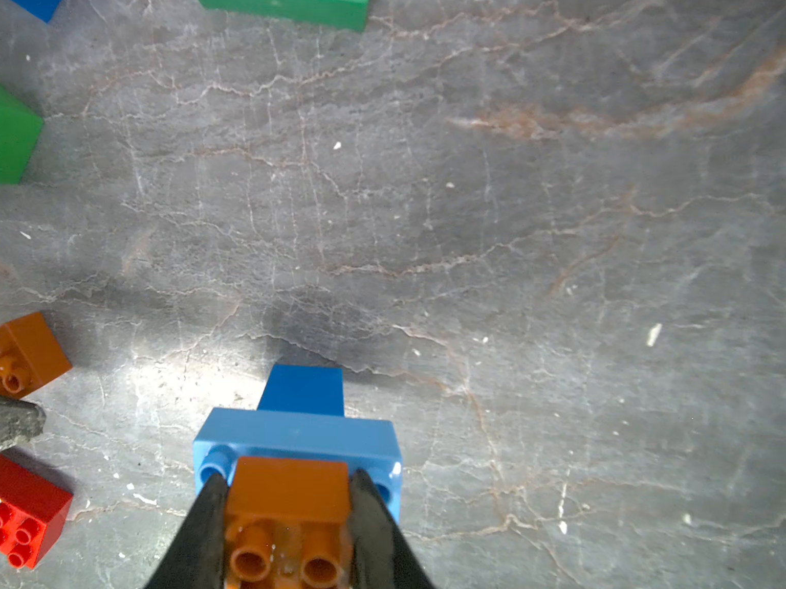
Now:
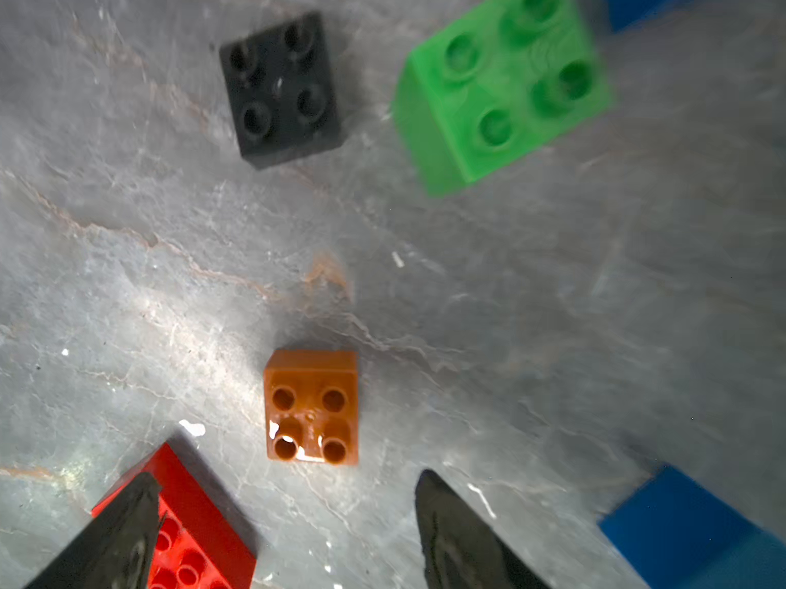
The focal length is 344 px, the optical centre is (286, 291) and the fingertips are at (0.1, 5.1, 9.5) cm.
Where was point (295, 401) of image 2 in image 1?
out of view
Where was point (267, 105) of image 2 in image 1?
out of view
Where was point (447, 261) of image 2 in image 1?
[51, 220]
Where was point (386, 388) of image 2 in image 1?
[71, 326]
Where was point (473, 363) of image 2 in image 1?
[106, 279]
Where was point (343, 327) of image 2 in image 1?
[24, 299]
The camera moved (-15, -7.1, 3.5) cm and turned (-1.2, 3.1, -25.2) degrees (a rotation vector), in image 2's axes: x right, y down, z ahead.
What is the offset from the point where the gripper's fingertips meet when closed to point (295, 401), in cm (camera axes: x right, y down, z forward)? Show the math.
Same point in image 1: out of view, so can't triangulate
Depth ≈ 11.1 cm
Right of the camera ≈ 0.3 cm
Down from the camera ≈ 3.3 cm
From the fingertips = (right, down, depth) − fingertips = (0.3, 3.3, 11.1) − (0.1, 5.1, 9.5) = (0.2, -1.8, 1.6) cm
Is that point where the fingertips would close? no
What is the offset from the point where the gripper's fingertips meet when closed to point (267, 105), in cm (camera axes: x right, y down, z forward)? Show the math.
Same point in image 1: out of view, so can't triangulate
Depth ≈ 10.2 cm
Right of the camera ≈ -0.6 cm
Down from the camera ≈ -5.2 cm
From the fingertips = (right, down, depth) − fingertips = (-0.6, -5.2, 10.2) − (0.1, 5.1, 9.5) = (-0.7, -10.3, 0.7) cm
Is that point where the fingertips would close? no
